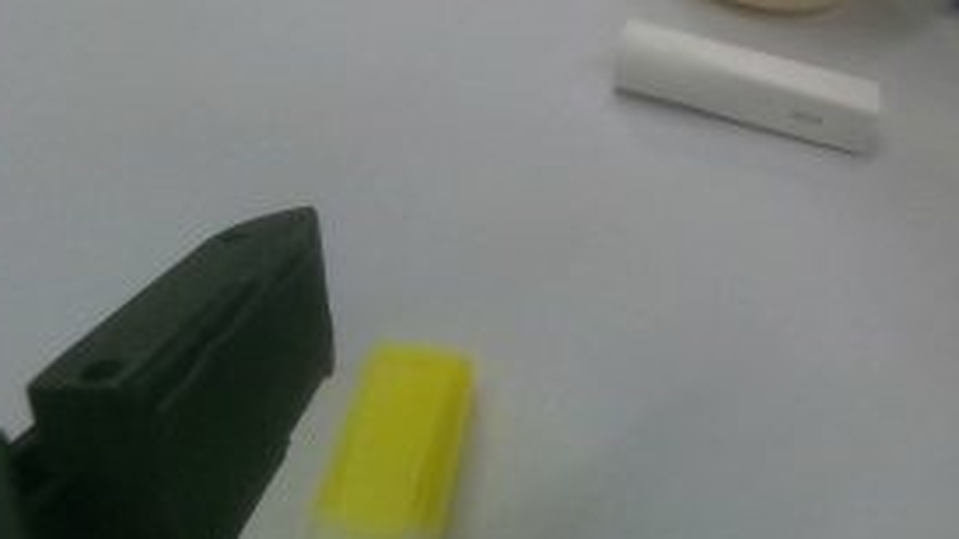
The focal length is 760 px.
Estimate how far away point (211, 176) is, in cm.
21.7
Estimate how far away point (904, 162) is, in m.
0.258
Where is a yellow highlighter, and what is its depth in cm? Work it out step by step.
Pixel: (386, 474)
Edge pixels: (326, 469), (448, 502)
Apparent size = sqrt((448 - 326)^2 + (502 - 469)^2) = 126 px
Real size: about 2.4 cm
Depth = focal length * real size / apparent size = 760 * 2.4 / 126 = 14.5 cm
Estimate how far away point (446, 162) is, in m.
0.232
